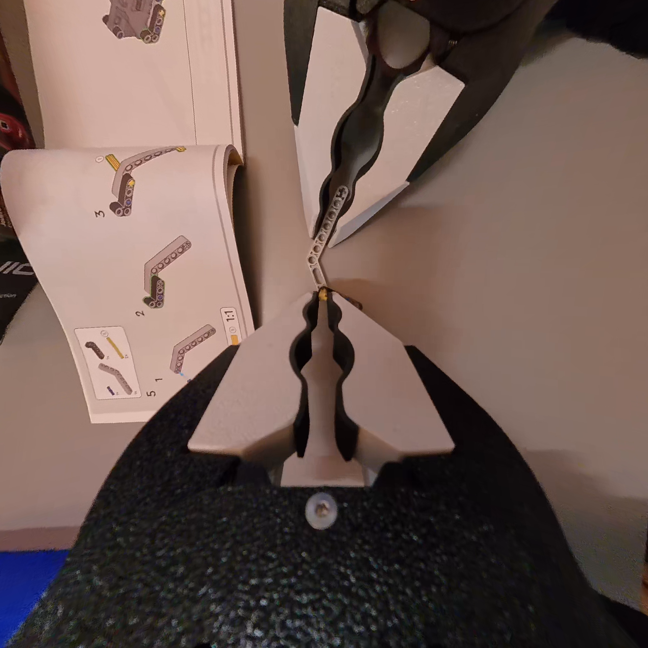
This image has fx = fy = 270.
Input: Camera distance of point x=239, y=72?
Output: 176 mm or so.
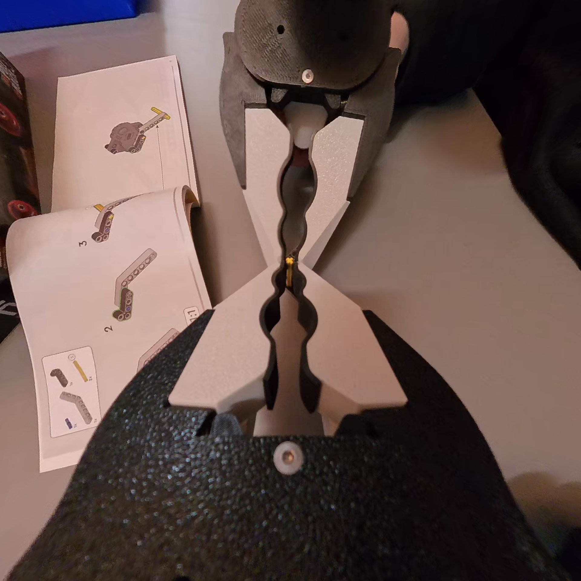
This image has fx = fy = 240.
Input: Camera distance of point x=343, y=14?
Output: 115 mm or so.
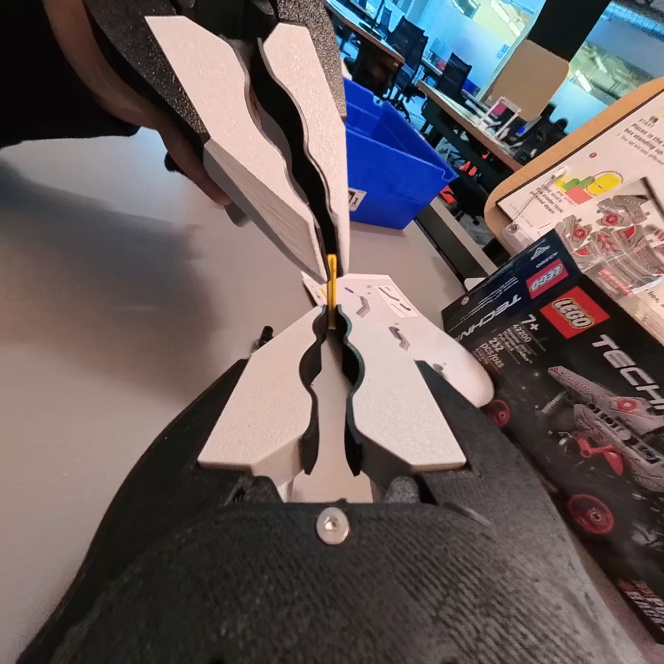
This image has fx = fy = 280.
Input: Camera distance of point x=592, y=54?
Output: 4397 mm or so.
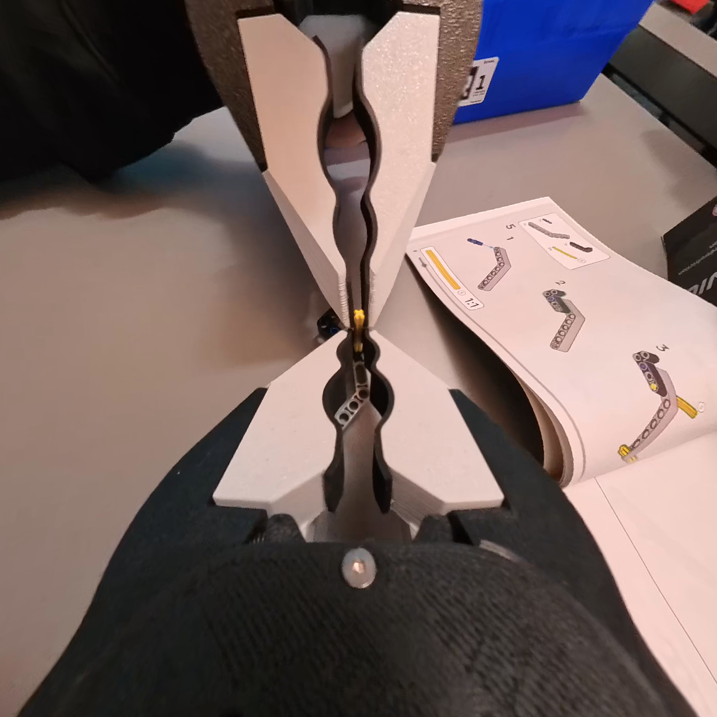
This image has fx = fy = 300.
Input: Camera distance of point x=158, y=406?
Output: 159 mm or so.
